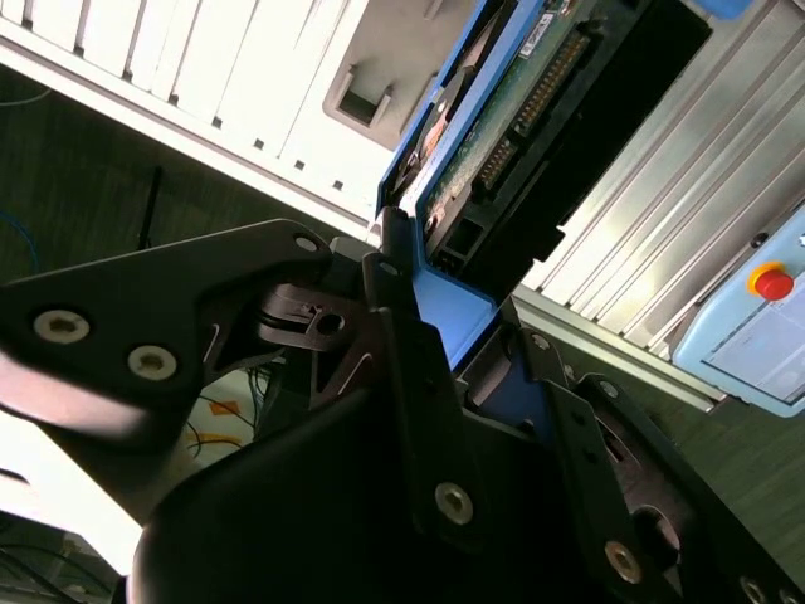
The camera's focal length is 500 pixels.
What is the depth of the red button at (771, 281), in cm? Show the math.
True span ~ 2.8 cm
Edge pixels: (764, 274), (785, 295)
Span in the image = sqrt((785 - 764)**2 + (295 - 274)**2) = 30 px
Distance = focal length * true span / span in the image = 500 * 2.8 / 30 = 46.7 cm
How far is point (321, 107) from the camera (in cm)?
43.5
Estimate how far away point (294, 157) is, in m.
0.46
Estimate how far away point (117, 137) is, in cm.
123.7
